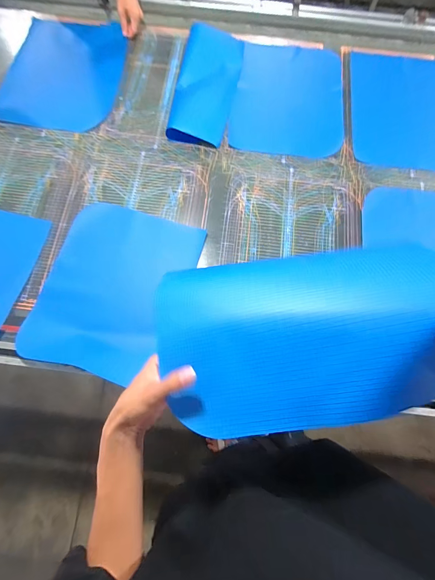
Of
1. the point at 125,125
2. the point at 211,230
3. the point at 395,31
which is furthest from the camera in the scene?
the point at 395,31

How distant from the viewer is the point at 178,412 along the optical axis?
0.352 meters

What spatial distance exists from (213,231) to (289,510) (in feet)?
2.173

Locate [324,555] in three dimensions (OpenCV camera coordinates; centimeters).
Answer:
(9.8, 24.3, 26.7)

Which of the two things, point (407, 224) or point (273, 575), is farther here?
point (407, 224)

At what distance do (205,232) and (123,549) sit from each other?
2.241 ft

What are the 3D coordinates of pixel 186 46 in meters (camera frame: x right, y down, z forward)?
(-0.113, -0.878, 1.054)

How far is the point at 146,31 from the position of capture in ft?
3.552

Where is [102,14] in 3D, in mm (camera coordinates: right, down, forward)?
(-454, -1086, 1153)

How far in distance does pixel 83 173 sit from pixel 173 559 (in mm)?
939

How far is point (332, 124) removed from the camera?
0.985 metres

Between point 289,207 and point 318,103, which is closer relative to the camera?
point 289,207

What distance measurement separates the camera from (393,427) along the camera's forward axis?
139.3 centimetres

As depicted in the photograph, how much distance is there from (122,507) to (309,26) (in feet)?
5.225

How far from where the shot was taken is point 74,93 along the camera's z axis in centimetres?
102.5

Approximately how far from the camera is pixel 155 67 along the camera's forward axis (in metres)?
1.027

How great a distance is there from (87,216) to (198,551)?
80.8 centimetres

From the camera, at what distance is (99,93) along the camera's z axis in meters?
1.029

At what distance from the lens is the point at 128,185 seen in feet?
2.897

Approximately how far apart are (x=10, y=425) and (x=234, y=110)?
1703mm

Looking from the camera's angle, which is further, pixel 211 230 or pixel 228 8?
pixel 228 8

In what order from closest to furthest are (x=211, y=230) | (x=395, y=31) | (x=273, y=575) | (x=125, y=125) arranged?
(x=273, y=575)
(x=211, y=230)
(x=125, y=125)
(x=395, y=31)

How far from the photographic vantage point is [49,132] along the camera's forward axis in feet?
3.085
